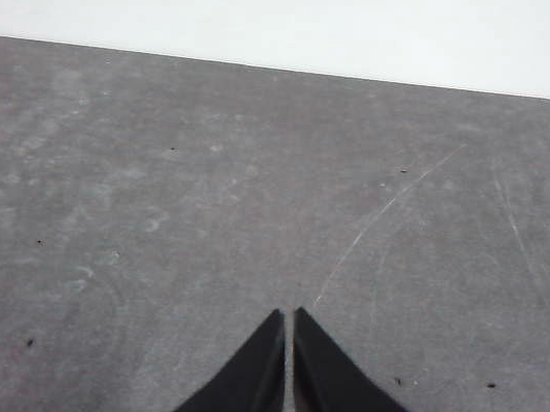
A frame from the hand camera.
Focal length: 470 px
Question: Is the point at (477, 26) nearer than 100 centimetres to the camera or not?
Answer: Yes.

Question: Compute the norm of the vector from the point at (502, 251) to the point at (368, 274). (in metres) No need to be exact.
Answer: Around 0.12 metres.

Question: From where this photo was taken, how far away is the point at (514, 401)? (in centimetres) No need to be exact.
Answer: Around 25 centimetres.

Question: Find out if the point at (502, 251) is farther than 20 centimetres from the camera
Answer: Yes.

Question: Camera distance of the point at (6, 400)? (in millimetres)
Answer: Around 221 millimetres.

